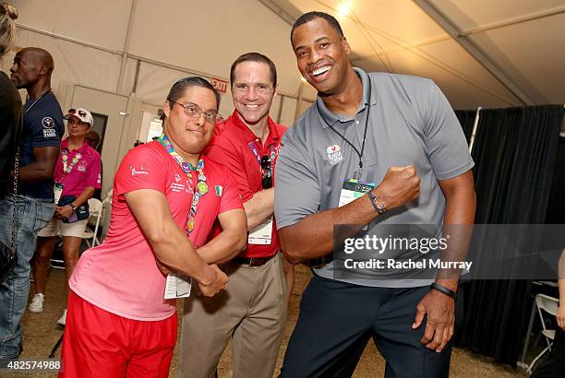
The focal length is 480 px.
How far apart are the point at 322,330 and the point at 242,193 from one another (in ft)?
2.48

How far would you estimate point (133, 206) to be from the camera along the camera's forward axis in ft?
5.51

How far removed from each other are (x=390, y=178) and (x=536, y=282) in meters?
4.92

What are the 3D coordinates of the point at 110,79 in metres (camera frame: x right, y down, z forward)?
(-3.06, -1.94, 8.48)

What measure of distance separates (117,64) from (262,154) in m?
7.15

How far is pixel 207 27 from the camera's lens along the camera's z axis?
9.19 metres

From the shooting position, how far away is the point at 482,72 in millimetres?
7137

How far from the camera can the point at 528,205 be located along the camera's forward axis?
477cm

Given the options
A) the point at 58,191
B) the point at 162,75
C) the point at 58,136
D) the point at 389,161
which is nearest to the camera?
the point at 389,161

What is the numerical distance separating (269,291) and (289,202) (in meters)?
0.78

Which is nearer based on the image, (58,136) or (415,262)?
(415,262)

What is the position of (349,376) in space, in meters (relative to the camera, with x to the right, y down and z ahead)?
(0.25, 0.69, 1.77)

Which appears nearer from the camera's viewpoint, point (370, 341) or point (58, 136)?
point (58, 136)

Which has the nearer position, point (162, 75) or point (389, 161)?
point (389, 161)

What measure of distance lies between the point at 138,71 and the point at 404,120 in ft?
25.9

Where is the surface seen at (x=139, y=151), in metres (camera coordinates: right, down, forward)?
(-0.52, -0.14, 1.75)

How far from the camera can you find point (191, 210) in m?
1.85

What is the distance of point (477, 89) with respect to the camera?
7.55 metres

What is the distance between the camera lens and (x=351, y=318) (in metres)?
1.64

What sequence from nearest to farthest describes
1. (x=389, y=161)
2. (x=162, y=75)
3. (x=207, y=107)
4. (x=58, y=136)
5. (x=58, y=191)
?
(x=389, y=161)
(x=207, y=107)
(x=58, y=136)
(x=58, y=191)
(x=162, y=75)

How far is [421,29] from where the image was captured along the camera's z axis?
7.10 meters

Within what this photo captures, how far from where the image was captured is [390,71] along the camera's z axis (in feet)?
28.3

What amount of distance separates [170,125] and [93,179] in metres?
2.86
